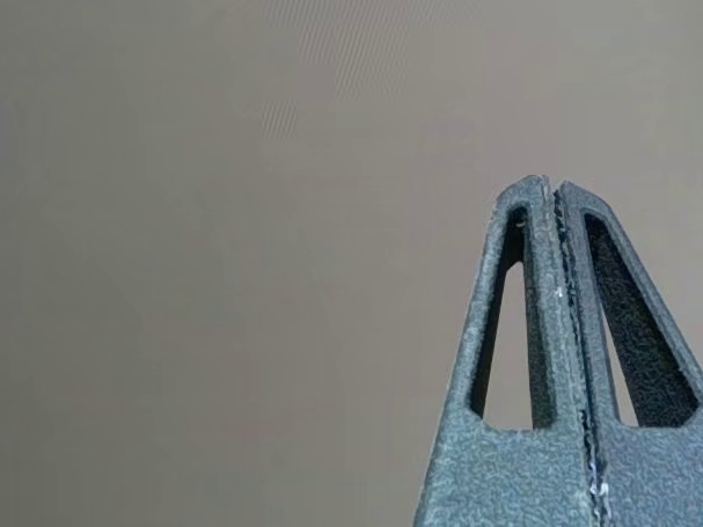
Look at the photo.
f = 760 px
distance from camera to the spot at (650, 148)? 28.5 cm
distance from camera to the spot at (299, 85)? 24.6 cm
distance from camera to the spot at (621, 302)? 10.0 cm
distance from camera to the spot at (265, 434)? 32.2 cm
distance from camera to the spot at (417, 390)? 32.8 cm
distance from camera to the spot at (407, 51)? 24.6 cm
